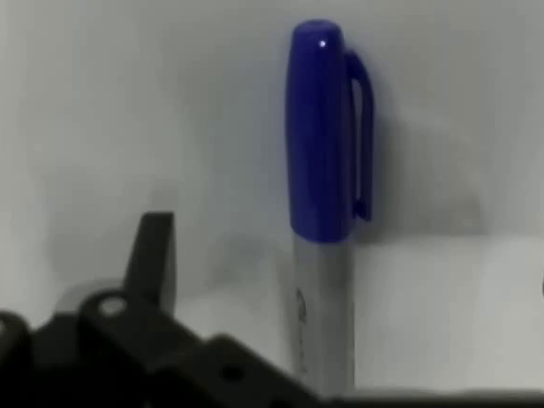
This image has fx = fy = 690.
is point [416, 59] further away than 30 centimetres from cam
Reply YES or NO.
NO.
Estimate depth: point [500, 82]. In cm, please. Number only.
18.1
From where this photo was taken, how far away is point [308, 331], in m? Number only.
0.199
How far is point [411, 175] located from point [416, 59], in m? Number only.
0.032
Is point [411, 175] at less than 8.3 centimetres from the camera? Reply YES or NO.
NO.
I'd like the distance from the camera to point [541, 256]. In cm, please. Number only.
20.3
